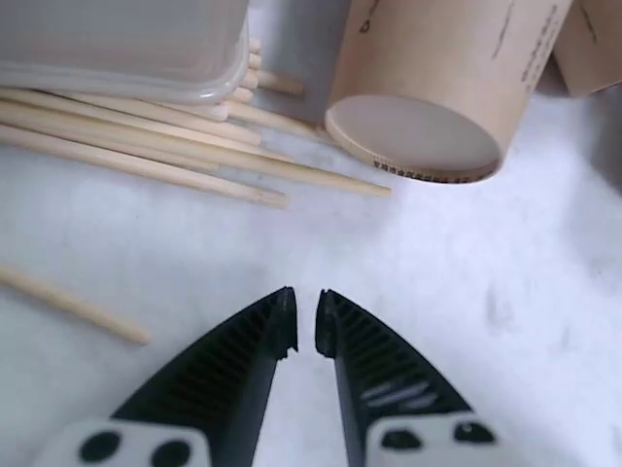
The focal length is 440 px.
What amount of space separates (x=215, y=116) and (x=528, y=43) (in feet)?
0.300

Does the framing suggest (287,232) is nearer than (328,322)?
No

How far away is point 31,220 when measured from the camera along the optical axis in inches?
5.11

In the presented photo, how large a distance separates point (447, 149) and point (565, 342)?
0.101 meters

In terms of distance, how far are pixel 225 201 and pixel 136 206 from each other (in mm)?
27

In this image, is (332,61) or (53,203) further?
(332,61)

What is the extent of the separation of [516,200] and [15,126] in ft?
0.579

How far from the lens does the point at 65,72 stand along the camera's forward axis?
0.119 m

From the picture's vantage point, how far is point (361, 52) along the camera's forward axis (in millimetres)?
115

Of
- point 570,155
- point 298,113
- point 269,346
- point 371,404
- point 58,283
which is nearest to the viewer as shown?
point 371,404

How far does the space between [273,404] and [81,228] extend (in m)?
0.080

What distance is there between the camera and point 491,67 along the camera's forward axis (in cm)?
10.6

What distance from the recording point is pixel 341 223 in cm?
15.5

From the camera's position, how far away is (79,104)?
131mm

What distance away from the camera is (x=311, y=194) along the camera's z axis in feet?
0.504

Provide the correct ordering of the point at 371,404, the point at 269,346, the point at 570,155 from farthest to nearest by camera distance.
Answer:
the point at 570,155 → the point at 269,346 → the point at 371,404

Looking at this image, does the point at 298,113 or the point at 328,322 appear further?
the point at 298,113

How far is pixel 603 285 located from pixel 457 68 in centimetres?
12.9

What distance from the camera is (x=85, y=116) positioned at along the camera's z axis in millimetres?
132

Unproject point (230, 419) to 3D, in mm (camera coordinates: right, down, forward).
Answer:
(-17, 35, 82)

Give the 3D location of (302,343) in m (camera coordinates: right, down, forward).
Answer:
(-0.006, 0.037, 0.145)

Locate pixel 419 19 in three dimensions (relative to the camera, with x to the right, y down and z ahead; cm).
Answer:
(2.4, -5.2, 10.7)

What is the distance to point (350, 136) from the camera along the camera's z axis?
5.59 inches
